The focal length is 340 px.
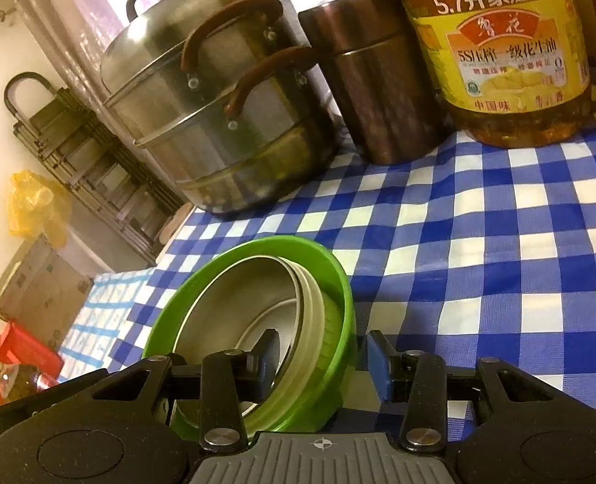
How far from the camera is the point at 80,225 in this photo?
169.5cm

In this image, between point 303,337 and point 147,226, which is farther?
point 147,226

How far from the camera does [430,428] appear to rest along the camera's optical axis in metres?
0.057

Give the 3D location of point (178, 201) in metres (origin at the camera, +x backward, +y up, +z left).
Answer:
(-2.213, 0.275, 0.810)

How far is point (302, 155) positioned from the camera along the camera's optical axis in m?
0.405

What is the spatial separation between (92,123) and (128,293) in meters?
1.399

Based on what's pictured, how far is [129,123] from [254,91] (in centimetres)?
16.3

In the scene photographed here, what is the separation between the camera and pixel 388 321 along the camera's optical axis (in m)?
0.231

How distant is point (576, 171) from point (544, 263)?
0.105m

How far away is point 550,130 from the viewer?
0.239m

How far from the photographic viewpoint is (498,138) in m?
0.279

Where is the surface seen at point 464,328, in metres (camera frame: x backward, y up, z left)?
(-0.194, -0.054, -0.105)

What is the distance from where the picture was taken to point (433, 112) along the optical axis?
1.107 feet

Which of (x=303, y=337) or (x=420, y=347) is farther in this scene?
(x=420, y=347)

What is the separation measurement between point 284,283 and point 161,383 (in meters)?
0.130

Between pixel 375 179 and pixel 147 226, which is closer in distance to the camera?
pixel 375 179

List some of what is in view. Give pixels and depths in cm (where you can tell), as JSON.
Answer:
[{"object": "steel bowl", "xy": [231, 305], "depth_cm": 20.9}, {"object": "green bowl", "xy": [340, 303]}]

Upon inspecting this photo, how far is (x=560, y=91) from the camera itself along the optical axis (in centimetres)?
20.9
